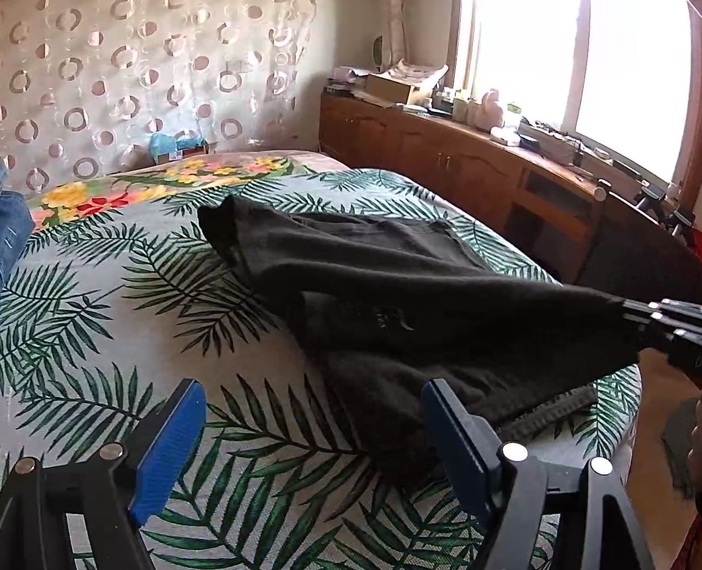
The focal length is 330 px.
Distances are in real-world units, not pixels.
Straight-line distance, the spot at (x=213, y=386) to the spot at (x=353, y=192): one foot.
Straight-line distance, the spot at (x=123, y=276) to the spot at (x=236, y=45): six feet.
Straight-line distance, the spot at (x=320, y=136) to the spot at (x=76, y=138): five feet.
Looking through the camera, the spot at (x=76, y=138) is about four feet away.
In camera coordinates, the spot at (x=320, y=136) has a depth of seven feet.
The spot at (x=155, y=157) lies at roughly five feet from the camera.
